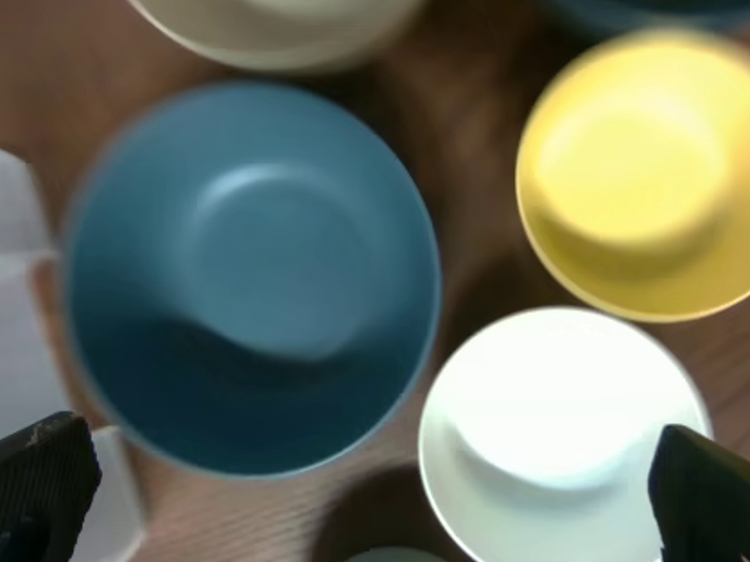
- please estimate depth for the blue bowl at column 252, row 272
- From where the picture was taken, the blue bowl at column 252, row 272 is about 313 mm away.
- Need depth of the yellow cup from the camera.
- The camera depth at the yellow cup is 282 mm.
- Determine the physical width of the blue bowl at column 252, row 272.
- The blue bowl at column 252, row 272 has a width of 166 mm.
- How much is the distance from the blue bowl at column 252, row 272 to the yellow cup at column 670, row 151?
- The blue bowl at column 252, row 272 and the yellow cup at column 670, row 151 sit about 220 mm from each other.
